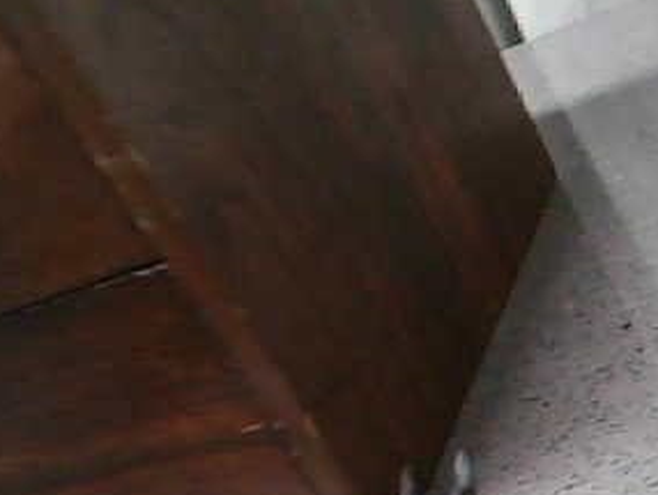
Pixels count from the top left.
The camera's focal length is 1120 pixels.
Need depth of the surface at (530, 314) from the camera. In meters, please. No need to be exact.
About 0.43 meters
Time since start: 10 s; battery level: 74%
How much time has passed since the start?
10 seconds
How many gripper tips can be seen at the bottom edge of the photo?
There are two gripper tips at the bottom edge.
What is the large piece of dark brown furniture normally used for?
Storing things
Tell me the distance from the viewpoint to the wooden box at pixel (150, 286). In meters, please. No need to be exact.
About 0.31 meters
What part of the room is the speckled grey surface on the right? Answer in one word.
Floor
